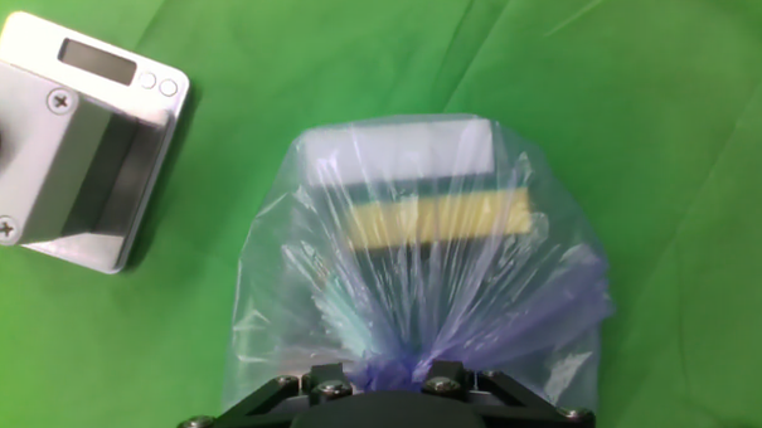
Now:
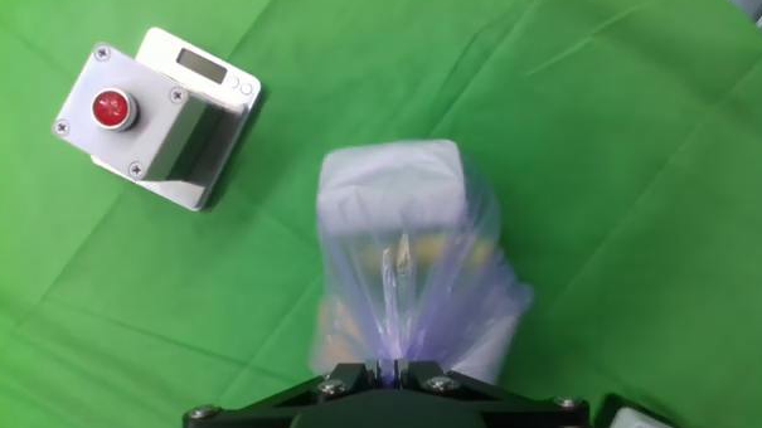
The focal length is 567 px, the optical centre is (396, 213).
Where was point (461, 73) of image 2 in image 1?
[466, 39]
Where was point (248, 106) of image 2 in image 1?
[174, 112]
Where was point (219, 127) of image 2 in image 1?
[134, 148]
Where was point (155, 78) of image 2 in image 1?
[21, 78]
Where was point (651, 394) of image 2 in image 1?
[748, 424]
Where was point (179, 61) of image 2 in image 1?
[62, 57]
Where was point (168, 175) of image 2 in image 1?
[63, 228]
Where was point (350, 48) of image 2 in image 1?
[311, 18]
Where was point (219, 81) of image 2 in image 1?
[127, 81]
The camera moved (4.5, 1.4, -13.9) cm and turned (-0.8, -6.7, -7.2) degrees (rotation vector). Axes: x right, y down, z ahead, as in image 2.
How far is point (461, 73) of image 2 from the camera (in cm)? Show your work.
Match in image 1: (466, 39)
Lens distortion: small
Corrected for the turn = (466, 39) rotated by (0.8, 6.7, 7.2) degrees = (558, 41)
Shift in x = 558 − 461 = 97 px
Pixels from centre = 558 − 396 = 162 px
Depth = (focal length × move right − pixels from centre × move ahead) ÷ shift = (567 × 4.5 − 162 × (-13.9)) ÷ 97 = (2551.5 − (-2251.8)) ÷ 97 = 4803.3 ÷ 97 = 49.5 cm
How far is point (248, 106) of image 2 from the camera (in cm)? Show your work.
Match in image 1: (174, 112)
Lens distortion: small
Corrected for the turn = (174, 112) rotated by (0.8, 6.7, 7.2) degrees = (261, 86)
Shift in y = 86 − 106 = -20 px
Pixels from centre = 86 − 213 = -127 px
Depth = (focal length × move down − pixels from centre × move ahead) ÷ shift = (567 × 1.4 − (-127) × (-13.9)) ÷ (-20) = (793.8 − 1765.3) ÷ (-20) = -971.5 ÷ (-20) = 48.6 cm
